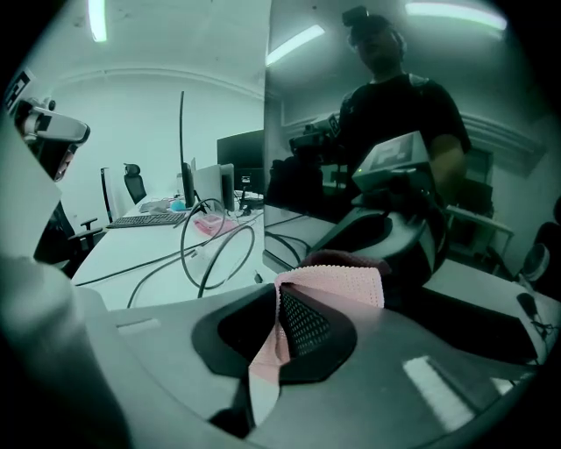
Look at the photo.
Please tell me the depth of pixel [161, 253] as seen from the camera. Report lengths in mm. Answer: Its depth is about 298 millimetres.
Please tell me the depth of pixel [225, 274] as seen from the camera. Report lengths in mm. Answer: Somewhere near 269 millimetres.
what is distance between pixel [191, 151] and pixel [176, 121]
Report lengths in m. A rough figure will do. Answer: Just about 0.66 metres.
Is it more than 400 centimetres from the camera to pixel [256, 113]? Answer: no
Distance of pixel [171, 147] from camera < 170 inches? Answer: yes
